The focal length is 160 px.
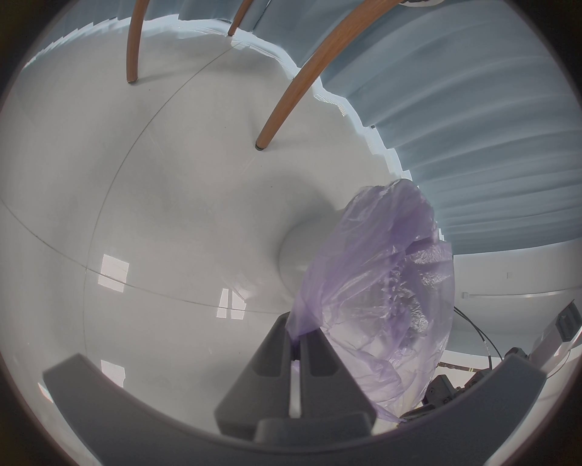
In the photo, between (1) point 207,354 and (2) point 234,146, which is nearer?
(1) point 207,354

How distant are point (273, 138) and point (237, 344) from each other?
46.5cm

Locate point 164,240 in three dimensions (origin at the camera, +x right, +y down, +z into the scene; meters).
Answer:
(-0.213, 0.010, 0.221)

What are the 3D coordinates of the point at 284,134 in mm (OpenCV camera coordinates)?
(-16, -261, 371)

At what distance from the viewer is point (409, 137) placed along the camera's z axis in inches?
20.64

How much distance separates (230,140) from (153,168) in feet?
0.546

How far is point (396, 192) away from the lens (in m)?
0.123

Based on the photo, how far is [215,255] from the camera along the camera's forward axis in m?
0.264

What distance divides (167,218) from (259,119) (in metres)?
0.312

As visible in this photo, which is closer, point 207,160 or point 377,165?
point 207,160

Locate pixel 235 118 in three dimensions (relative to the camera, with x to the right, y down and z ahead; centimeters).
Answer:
(-12.8, -26.9, 30.3)

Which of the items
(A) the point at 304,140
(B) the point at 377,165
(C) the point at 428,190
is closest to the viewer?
(A) the point at 304,140

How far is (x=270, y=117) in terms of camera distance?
248mm

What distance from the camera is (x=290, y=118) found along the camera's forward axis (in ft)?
1.275

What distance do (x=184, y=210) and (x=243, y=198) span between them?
11.4cm

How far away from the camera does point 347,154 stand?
50.7 centimetres

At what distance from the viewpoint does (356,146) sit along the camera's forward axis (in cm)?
54.9

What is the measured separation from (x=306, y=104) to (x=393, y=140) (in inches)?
17.80

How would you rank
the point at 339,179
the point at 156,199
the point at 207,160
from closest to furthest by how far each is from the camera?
the point at 156,199 < the point at 207,160 < the point at 339,179

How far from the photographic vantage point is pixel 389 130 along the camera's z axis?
0.572 m

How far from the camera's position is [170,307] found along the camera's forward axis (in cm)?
21.2

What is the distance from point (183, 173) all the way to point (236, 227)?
0.476 feet

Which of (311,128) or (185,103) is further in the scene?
(311,128)
